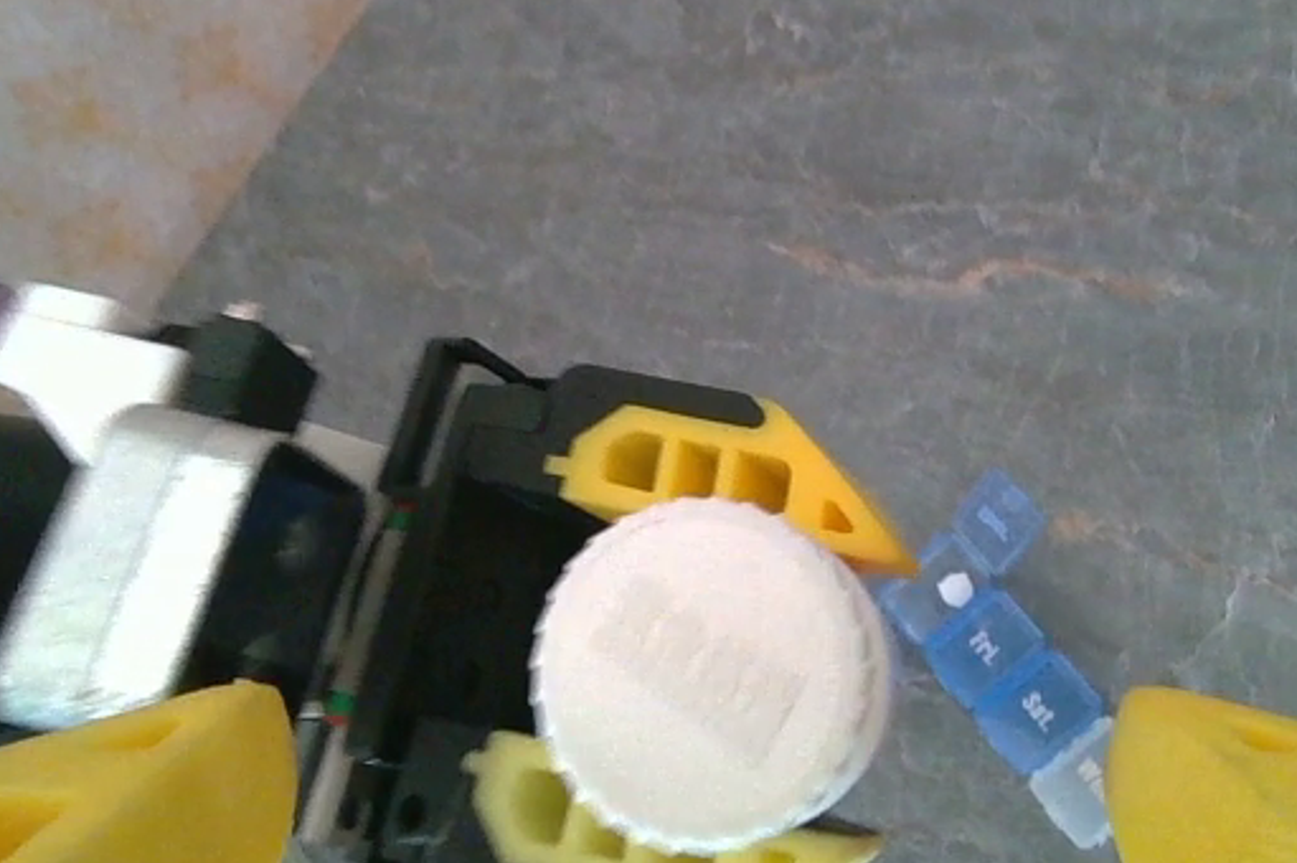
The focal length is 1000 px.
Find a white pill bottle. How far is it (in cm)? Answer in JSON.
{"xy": [714, 684], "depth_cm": 11.6}
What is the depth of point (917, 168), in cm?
45.4
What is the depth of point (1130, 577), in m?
0.37
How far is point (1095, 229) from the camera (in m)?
0.41
